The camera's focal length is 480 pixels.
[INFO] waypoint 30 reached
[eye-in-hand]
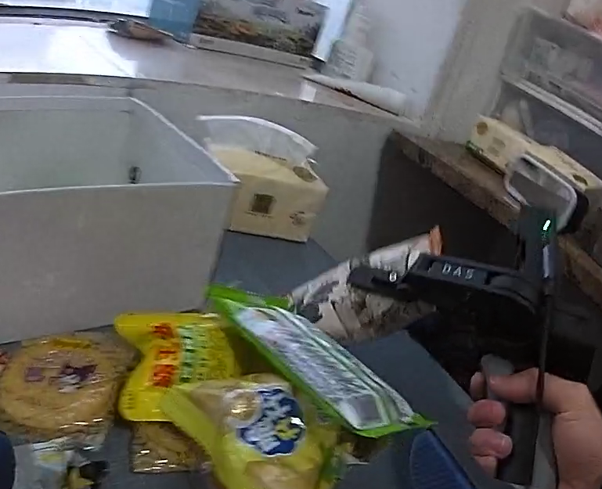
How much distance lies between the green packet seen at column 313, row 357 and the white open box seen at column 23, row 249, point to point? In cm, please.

~18.7 cm

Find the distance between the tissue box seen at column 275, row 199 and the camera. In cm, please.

Somewhere near 52.8 cm.

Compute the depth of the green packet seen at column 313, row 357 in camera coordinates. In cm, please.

Roughly 26.1 cm from the viewpoint.

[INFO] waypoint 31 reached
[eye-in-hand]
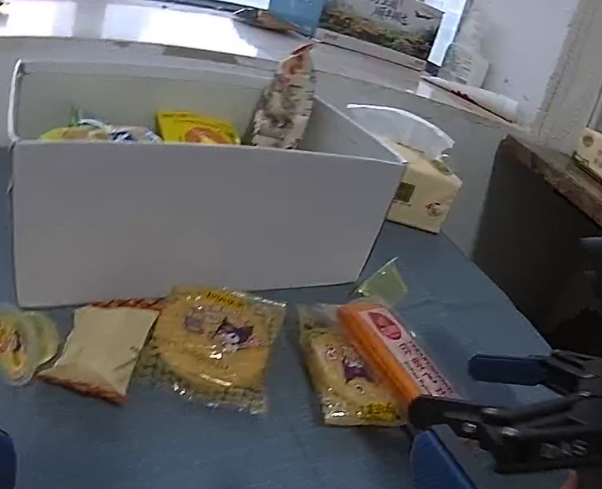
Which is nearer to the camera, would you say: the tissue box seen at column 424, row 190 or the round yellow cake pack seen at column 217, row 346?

It looks like the round yellow cake pack is nearer.

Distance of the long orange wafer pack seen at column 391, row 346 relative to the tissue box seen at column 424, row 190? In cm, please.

The distance is about 27.8 cm.

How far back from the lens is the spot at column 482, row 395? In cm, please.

Roughly 35.8 cm from the viewpoint.

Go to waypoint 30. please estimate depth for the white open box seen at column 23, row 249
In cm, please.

Around 26.0 cm.

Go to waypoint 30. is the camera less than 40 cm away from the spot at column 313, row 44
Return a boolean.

False

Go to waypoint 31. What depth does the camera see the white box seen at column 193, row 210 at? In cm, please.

30.2 cm.

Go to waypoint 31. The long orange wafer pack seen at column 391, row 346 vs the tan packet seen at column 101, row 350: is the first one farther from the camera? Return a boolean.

True

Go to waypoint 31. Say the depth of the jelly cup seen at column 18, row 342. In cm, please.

It's 22.4 cm away.

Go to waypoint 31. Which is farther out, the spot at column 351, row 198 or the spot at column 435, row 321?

I think the spot at column 435, row 321.

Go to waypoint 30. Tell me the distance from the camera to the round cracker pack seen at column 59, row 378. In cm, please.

25.9 cm, roughly.

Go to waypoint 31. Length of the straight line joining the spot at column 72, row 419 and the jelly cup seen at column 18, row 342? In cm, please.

Roughly 5.2 cm in a straight line.

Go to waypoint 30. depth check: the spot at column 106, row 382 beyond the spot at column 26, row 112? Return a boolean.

False

